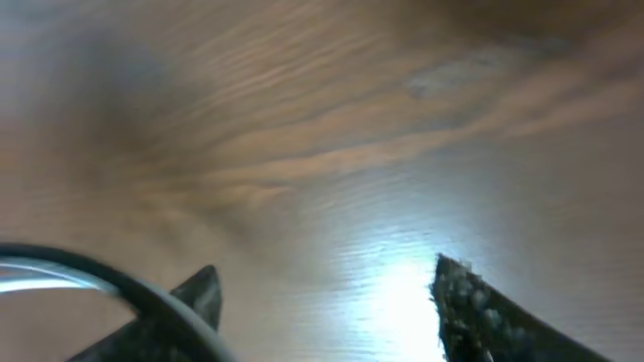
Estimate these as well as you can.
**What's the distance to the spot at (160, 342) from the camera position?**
Somewhere near 2.5in.

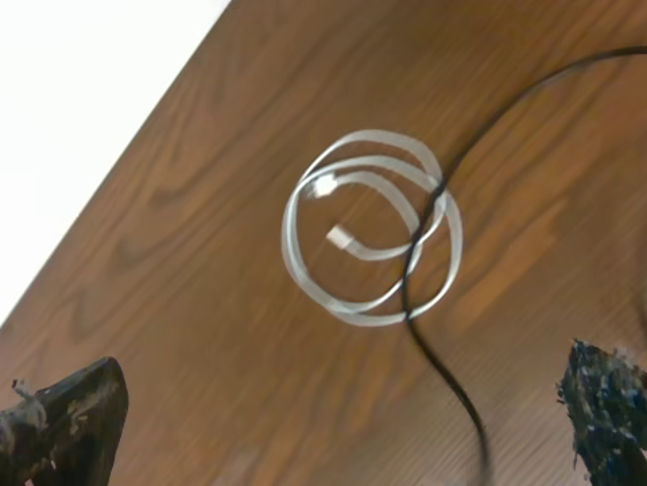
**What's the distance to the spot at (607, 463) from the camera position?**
Somewhere near 3.2in.

